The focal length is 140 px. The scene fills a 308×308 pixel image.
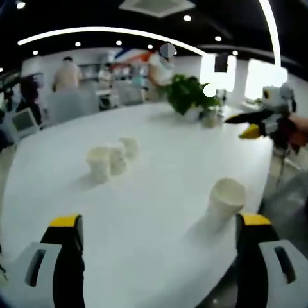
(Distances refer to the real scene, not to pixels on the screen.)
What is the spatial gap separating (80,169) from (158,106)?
1.019 m

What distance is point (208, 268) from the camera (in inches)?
6.68

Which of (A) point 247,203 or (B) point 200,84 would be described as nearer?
(A) point 247,203

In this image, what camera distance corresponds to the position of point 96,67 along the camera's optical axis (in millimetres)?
3977

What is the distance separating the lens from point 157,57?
1.340 m

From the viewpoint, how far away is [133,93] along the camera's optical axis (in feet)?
8.535

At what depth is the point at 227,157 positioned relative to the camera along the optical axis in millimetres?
508

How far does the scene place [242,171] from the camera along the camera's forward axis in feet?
1.398

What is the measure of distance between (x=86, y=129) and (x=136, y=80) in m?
3.779

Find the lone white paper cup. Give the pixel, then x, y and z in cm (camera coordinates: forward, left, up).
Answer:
(226, 198), at (21.8, -13.3, -8.0)

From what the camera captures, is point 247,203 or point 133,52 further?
point 133,52

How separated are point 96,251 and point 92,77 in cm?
533.6

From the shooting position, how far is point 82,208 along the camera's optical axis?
0.930 feet

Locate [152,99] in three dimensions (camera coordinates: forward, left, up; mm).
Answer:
(1561, 13, 652)

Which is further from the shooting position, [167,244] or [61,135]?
[61,135]

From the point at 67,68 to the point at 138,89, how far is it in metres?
1.522

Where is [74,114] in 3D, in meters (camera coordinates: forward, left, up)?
(0.944, 0.648, 0.324)

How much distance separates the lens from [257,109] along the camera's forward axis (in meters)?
0.283
